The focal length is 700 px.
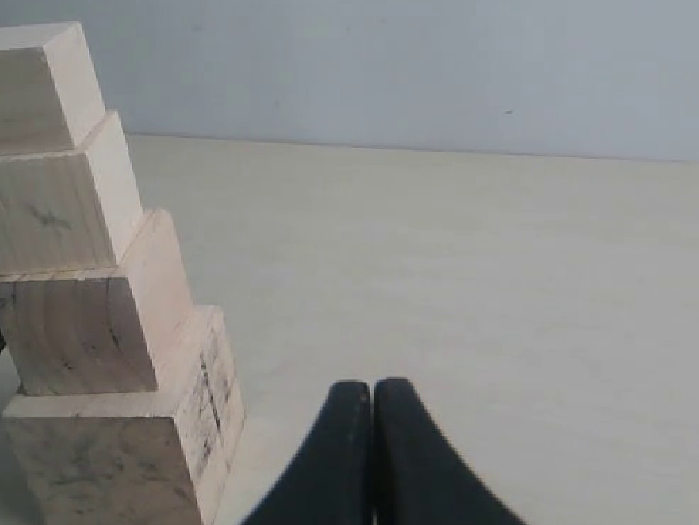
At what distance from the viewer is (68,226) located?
275mm

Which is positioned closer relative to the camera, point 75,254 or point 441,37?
point 75,254

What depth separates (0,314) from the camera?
0.30 metres

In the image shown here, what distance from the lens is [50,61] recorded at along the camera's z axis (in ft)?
0.82

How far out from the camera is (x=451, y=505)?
0.260 feet

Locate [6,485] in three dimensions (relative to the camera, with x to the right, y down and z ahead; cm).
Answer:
(-18.2, 11.8, 38.2)

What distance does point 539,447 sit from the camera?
1.202ft

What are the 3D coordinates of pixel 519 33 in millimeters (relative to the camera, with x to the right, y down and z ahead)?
(152, -205, 618)

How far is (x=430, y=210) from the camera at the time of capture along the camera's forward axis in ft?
1.96

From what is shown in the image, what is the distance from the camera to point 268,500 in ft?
0.27

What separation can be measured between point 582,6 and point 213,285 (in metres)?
0.39

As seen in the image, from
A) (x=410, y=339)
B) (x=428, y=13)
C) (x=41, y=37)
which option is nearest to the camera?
(x=41, y=37)

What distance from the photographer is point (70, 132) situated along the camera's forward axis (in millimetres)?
261

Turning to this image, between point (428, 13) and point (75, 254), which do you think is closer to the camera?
point (75, 254)

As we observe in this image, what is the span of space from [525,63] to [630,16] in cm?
9.4

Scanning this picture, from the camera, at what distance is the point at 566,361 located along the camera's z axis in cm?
42.1

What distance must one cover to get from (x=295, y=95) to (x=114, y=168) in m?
0.46

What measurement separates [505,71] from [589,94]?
0.255ft

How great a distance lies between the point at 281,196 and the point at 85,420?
1.217ft

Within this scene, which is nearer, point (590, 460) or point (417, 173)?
point (590, 460)

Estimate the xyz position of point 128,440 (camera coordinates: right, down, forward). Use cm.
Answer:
(-9.6, 7.7, 31.0)

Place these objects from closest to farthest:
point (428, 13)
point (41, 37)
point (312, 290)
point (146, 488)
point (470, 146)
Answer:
point (41, 37) → point (146, 488) → point (312, 290) → point (428, 13) → point (470, 146)

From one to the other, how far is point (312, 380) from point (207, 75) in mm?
442
